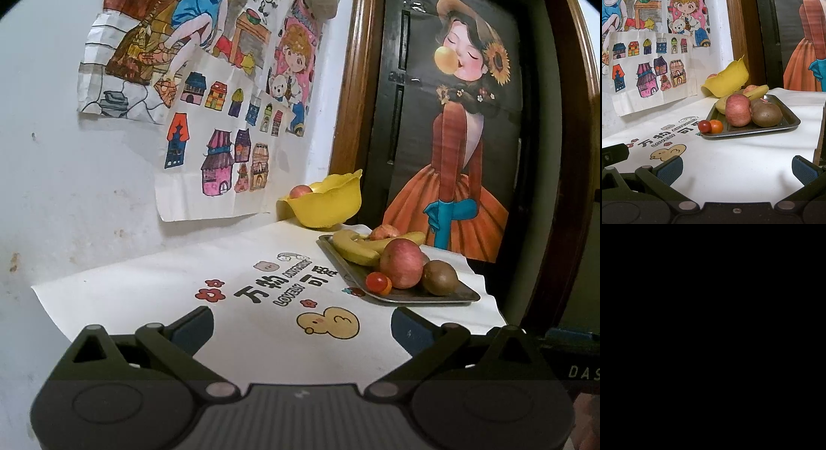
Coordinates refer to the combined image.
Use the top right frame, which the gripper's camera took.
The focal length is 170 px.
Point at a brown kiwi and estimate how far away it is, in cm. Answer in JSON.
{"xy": [767, 114], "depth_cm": 33.4}
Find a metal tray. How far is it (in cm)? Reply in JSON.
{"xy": [789, 118], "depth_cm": 36.5}
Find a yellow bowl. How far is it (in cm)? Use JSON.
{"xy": [727, 84], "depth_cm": 63.0}
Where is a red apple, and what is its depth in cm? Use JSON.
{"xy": [737, 110], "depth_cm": 34.9}
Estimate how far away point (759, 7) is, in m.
0.865
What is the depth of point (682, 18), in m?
0.584
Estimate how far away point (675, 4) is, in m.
0.542
